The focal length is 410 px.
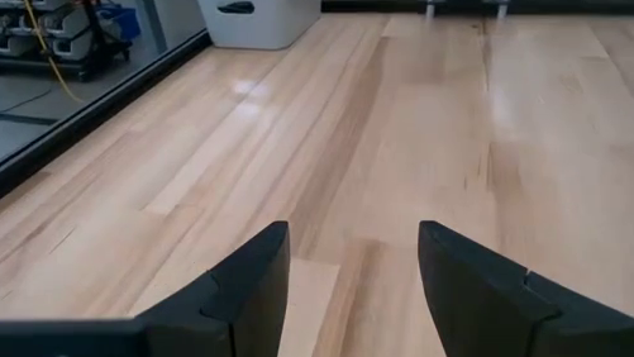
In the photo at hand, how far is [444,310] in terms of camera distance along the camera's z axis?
9.0 centimetres

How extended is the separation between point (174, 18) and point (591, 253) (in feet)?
11.973

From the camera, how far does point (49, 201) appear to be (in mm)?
333

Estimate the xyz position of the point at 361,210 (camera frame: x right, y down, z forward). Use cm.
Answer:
(3.2, 2.3, 29.7)

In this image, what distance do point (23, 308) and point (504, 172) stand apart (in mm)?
343

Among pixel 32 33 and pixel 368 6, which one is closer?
pixel 368 6

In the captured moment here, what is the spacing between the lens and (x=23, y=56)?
2771 millimetres

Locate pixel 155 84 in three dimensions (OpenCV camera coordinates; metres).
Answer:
(-0.200, -0.117, 0.505)

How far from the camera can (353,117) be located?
0.404 m

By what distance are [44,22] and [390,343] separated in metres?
3.091

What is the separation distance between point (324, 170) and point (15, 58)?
10.782ft

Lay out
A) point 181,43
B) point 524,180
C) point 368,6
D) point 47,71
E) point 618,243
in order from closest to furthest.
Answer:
point 618,243, point 524,180, point 181,43, point 368,6, point 47,71

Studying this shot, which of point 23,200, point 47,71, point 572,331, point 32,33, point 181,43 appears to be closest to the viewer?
point 572,331

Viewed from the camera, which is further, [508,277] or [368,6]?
[368,6]

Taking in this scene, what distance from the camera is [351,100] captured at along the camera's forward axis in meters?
0.431

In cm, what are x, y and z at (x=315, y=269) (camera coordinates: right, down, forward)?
(-0.1, 5.7, 25.9)

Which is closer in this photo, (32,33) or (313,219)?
(313,219)

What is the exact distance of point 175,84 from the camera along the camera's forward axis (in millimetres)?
504

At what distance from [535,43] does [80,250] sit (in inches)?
21.73

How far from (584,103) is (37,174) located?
515 millimetres

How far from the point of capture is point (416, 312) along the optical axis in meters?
0.228

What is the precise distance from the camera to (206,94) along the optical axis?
47.4cm

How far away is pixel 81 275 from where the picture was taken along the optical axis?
269 millimetres
